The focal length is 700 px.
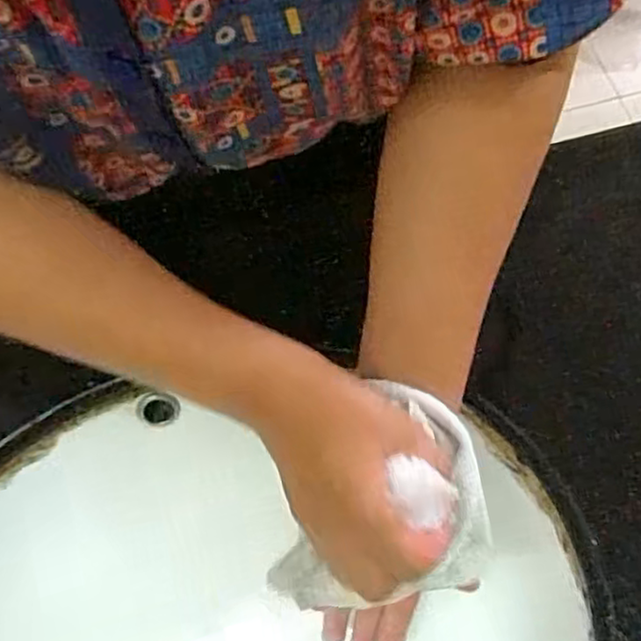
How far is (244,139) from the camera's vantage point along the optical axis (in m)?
0.331

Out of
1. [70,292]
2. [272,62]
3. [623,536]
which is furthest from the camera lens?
[623,536]

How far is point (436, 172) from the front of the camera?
35.1 centimetres

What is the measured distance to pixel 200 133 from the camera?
0.317 m

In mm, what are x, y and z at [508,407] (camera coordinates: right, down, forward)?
(123, 57, 435)

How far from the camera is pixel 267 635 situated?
1.726 ft

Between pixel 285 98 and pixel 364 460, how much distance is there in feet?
0.549

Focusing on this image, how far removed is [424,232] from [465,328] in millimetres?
58

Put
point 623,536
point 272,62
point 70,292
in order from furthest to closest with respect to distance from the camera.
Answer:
point 623,536 > point 70,292 > point 272,62

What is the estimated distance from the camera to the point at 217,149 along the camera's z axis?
13.11 inches

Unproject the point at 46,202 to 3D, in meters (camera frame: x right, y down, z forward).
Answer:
(-0.121, -0.052, 0.344)

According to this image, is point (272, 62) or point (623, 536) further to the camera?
point (623, 536)

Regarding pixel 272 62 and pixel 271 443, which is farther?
pixel 271 443

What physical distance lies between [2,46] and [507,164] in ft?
0.697

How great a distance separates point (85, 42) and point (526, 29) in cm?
16.3

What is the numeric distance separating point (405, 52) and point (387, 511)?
0.672 ft

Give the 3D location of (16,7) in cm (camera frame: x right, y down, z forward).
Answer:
(-9.6, -10.0, 25.0)

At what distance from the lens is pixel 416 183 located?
361 mm

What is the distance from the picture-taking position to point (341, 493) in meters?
0.333

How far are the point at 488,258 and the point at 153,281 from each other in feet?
0.551

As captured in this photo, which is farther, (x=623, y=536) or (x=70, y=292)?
(x=623, y=536)

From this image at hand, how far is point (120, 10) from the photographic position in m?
0.251

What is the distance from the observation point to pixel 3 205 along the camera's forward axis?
1.085 ft
